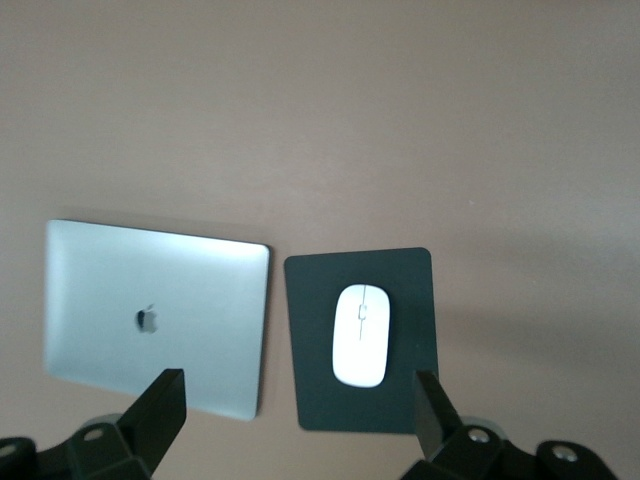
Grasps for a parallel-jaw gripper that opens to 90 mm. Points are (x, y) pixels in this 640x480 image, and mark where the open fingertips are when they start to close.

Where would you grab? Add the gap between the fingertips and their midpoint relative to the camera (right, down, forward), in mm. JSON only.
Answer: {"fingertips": [[327, 330], [397, 337]], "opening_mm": 78, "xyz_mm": [43, 99, 427]}

